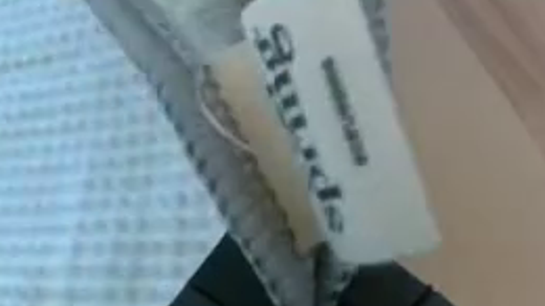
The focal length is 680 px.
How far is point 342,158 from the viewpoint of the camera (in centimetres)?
7.4

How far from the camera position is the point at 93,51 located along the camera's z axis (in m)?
0.233

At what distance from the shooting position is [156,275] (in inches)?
7.86

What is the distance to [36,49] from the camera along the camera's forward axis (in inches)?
9.69

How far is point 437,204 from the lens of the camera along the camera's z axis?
0.174m

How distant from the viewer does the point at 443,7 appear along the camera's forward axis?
0.184m

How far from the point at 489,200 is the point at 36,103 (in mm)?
158

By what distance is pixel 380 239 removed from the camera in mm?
75

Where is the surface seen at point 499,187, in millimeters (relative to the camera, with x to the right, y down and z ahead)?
(55, 8, 168)

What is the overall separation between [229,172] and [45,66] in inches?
7.10

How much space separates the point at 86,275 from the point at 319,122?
0.158 meters

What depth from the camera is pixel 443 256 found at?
170mm

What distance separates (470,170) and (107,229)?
11.0 centimetres

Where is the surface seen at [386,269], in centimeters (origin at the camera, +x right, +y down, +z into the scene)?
(1.3, 1.3, 8.0)

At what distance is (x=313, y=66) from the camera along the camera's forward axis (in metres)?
0.072

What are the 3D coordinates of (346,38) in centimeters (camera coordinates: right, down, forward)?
(0.8, -1.2, 7.0)

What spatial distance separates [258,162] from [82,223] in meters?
0.149

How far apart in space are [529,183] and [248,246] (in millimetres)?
105

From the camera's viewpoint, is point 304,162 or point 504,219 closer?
point 304,162
